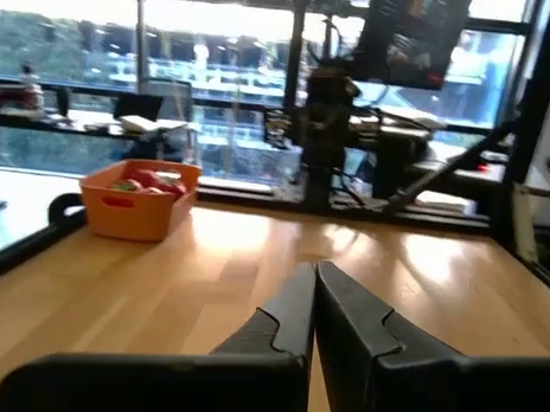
Tell me the distance from the camera to point 18,114. Answer: 2.05 metres
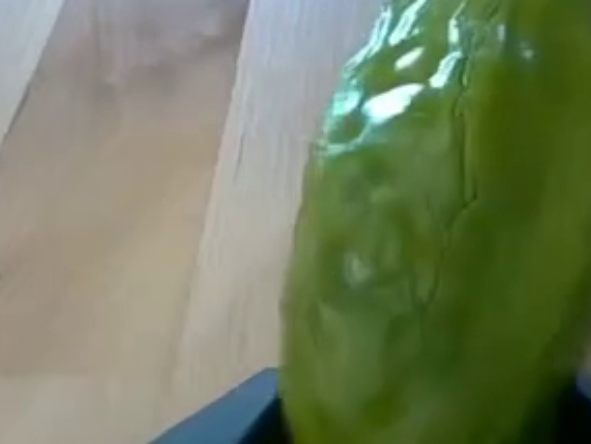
Tell me the distance from the camera to point 349,11. Answer: 0.17 metres
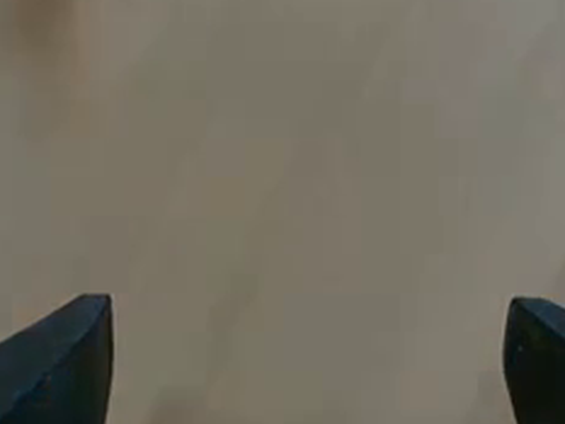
Tell me the distance from the camera to point 488,330. Answer: 0.10 metres
